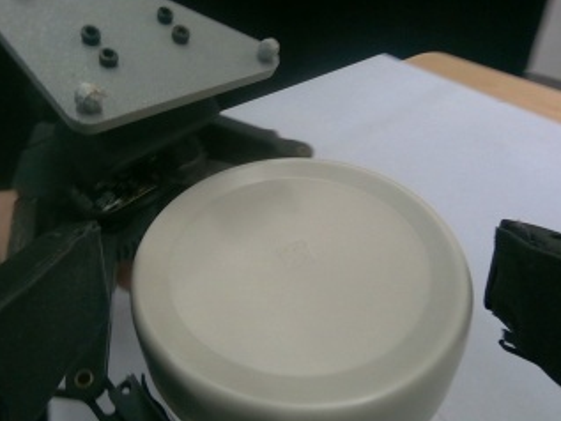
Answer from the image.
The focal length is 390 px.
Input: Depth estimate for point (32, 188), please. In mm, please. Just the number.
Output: 114
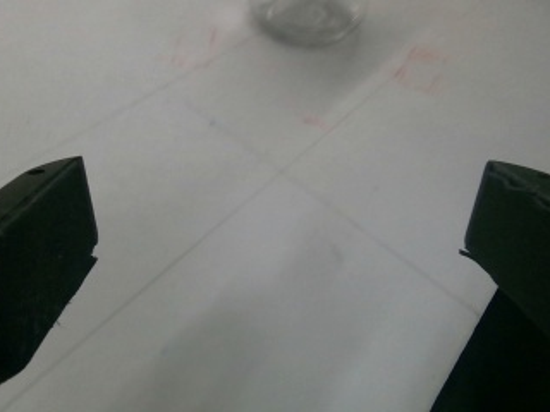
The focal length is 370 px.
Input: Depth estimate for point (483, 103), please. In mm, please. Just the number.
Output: 237
